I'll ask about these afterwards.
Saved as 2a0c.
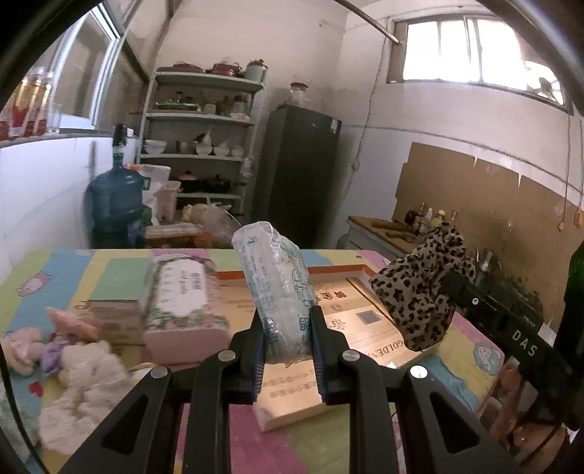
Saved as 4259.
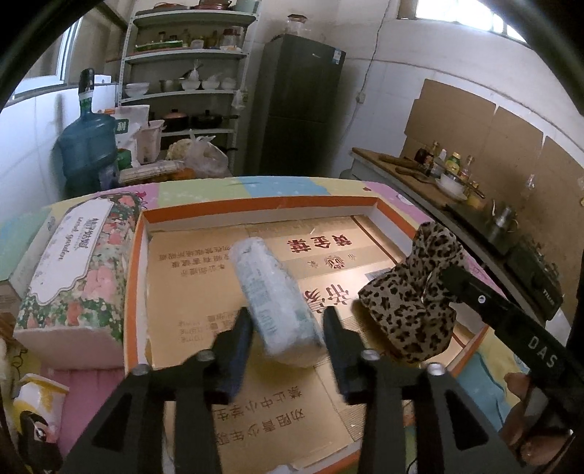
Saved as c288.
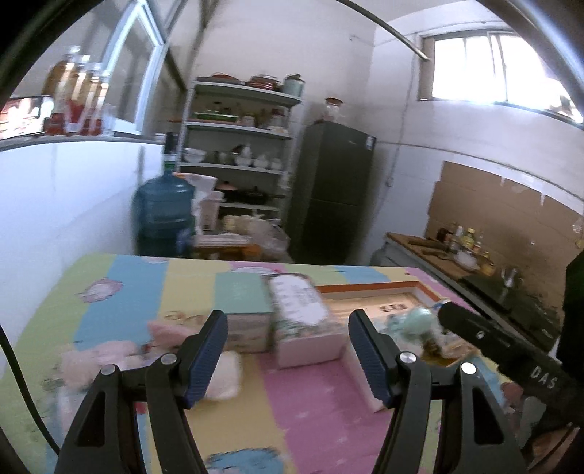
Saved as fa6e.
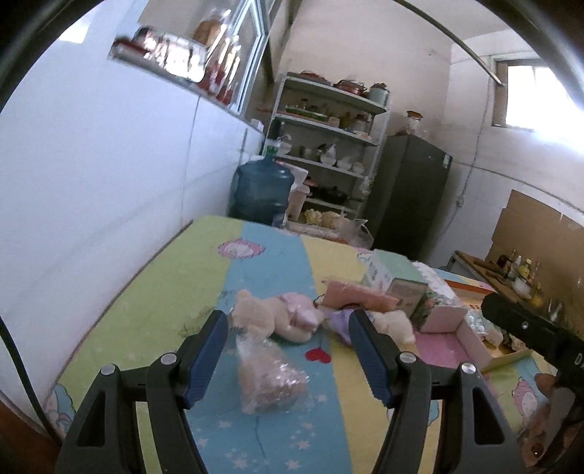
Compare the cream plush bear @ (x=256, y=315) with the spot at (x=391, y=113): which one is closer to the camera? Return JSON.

{"answer": "cream plush bear @ (x=256, y=315)"}

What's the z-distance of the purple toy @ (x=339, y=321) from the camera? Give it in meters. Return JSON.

{"answer_m": 0.232}

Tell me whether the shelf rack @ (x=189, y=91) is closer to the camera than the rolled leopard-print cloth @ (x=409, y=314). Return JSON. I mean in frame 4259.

{"answer": false}

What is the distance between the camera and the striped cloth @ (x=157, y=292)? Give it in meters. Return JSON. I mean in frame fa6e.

{"answer_m": 0.236}

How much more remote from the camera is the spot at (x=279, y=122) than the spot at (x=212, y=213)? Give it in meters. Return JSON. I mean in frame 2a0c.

{"answer_m": 0.614}

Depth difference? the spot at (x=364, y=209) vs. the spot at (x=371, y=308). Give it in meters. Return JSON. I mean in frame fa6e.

{"answer_m": 2.020}

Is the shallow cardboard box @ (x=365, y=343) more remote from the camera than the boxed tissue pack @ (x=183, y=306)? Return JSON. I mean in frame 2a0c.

{"answer": true}

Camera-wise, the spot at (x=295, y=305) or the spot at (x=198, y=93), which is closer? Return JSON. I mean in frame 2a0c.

{"answer": "spot at (x=295, y=305)"}

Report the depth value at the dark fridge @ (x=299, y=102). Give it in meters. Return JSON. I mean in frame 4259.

{"answer_m": 1.473}

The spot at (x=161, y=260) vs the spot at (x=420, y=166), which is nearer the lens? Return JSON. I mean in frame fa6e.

{"answer": "spot at (x=161, y=260)"}

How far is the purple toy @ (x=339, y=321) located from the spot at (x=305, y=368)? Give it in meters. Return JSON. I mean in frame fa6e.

{"answer_m": 0.065}

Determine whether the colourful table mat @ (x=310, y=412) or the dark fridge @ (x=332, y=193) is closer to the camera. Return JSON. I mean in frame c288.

{"answer": "colourful table mat"}

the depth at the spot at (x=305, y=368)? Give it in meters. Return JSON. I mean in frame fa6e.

{"answer_m": 0.196}

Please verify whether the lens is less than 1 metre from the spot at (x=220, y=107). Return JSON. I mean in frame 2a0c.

{"answer": false}

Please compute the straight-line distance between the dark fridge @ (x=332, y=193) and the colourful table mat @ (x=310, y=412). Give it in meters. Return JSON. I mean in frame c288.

{"answer_m": 1.947}

